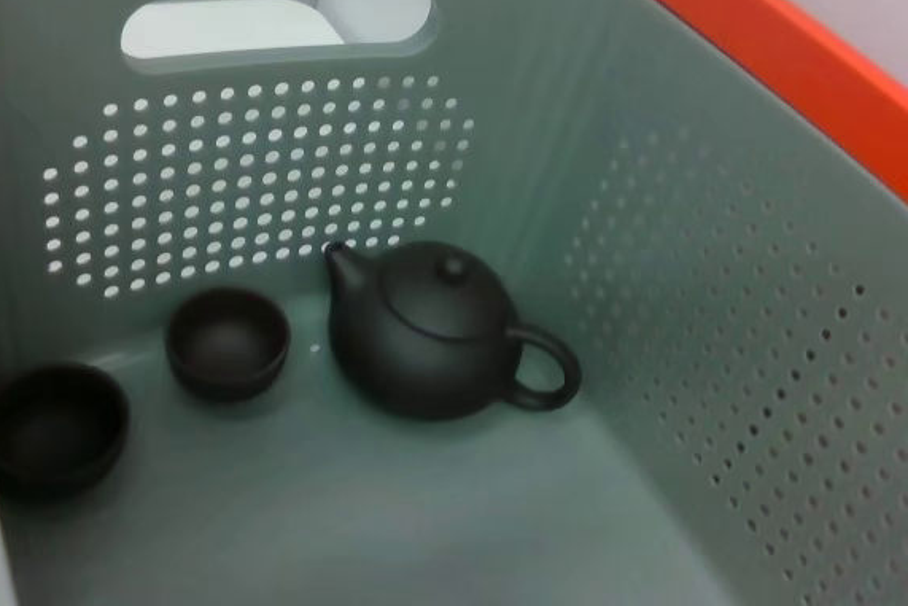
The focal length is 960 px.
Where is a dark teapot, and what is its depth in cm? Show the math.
Pixel: (428, 336)
Endpoints: (329, 331), (538, 328)
Span in pixels = sqrt((538 - 329)^2 + (331 - 328)^2) = 209 px
Physical span ≈ 8.6 cm
Distance = focal length * physical span / span in pixels = 960 * 8.6 / 209 = 39.5 cm
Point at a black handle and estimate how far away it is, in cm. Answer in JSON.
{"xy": [520, 395], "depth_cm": 41.4}
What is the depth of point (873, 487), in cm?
31.2
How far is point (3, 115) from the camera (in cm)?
29.5
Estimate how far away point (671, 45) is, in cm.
34.7
